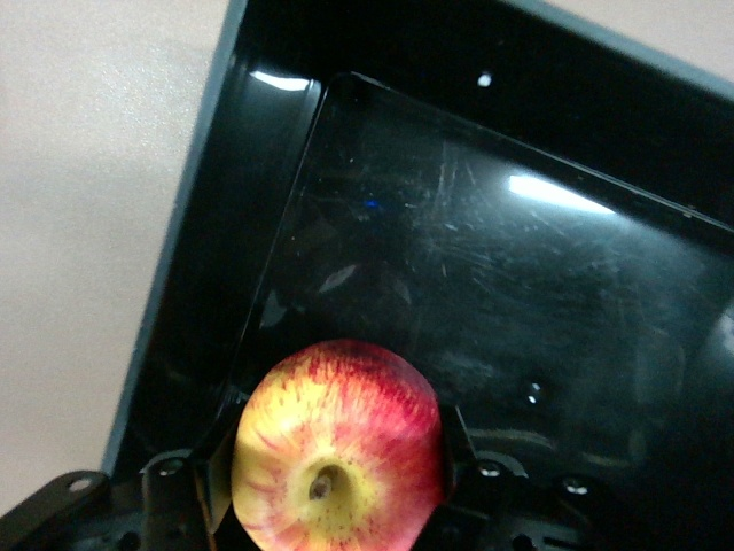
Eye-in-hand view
The image puts the spot at 398,203 at a depth of 0.208 m.
From where the picture was taken, the spot at 435,215 is about 0.209 m away.
From the spot at 366,229 to the spot at 398,203 it is 0.019 m.
In camera coordinates, the spot at 410,346 has a depth of 0.221 m.
